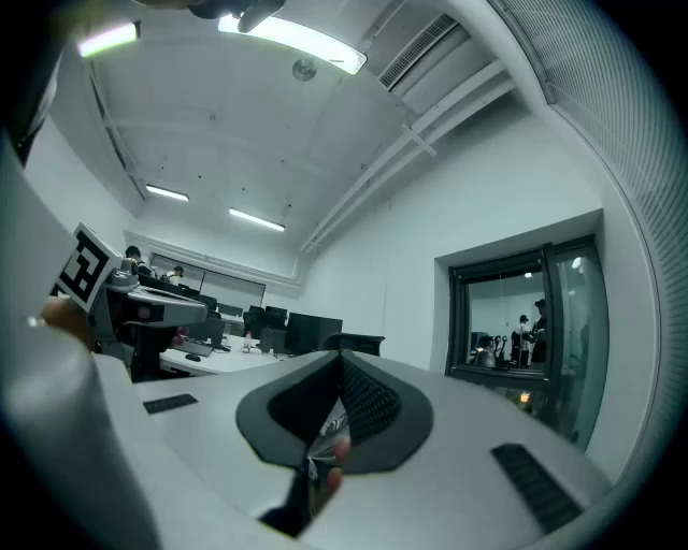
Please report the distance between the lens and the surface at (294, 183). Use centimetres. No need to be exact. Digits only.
278

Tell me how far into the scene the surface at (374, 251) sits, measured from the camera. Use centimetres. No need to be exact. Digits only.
202

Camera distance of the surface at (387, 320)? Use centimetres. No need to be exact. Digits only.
150

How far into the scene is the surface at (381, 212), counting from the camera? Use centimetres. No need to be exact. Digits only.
212

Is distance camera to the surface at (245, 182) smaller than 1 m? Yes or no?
No.

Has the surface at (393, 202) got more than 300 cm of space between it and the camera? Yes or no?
No.

